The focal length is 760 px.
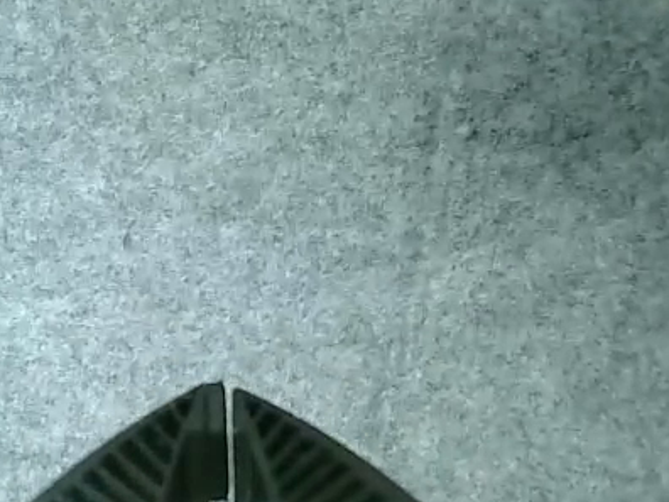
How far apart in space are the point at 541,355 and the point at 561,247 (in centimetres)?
3.5

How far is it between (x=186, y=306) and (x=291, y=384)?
45mm

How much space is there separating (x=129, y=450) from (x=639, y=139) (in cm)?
18.8

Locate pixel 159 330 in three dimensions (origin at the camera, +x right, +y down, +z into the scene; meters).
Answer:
(-0.060, 0.027, 0.259)

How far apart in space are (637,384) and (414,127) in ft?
0.349

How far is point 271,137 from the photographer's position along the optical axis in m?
0.249

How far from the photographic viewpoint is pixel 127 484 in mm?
102

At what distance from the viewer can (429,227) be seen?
0.812 ft

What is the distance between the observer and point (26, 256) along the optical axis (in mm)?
261

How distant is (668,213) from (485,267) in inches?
2.17

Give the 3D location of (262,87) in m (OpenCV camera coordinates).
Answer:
(-0.023, -0.053, 0.247)

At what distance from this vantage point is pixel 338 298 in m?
0.252

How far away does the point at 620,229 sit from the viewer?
0.243m

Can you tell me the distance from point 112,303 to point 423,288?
4.19 inches

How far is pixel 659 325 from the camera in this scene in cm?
24.5

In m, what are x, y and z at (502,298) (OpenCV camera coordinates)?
(0.053, 0.015, 0.248)

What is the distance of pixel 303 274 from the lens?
9.93 inches

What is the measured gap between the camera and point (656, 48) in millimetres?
236
